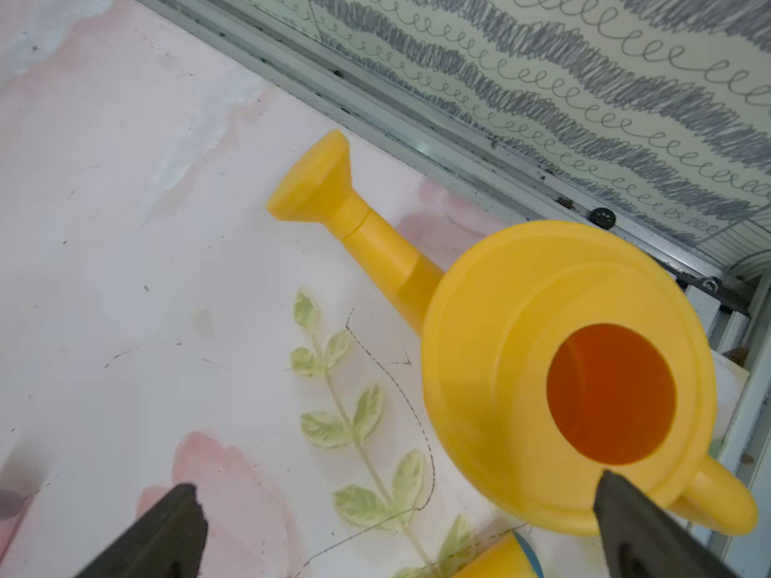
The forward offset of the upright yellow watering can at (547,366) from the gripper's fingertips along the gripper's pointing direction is 5.1 cm.
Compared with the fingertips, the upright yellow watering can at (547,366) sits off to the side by 5.1 cm right.
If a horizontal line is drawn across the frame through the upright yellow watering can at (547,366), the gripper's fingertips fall below it.
